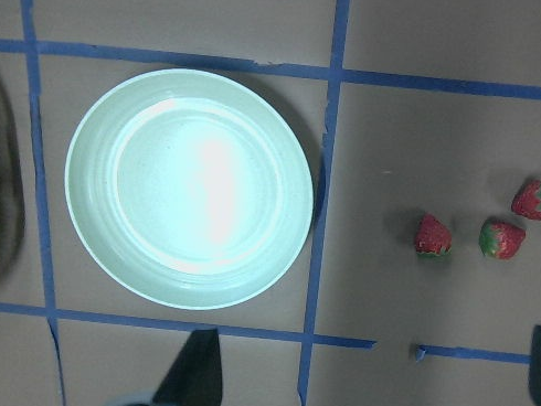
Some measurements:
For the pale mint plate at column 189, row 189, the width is 20 cm.
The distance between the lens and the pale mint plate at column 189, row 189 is 43 cm.
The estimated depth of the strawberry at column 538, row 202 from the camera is 40 cm.
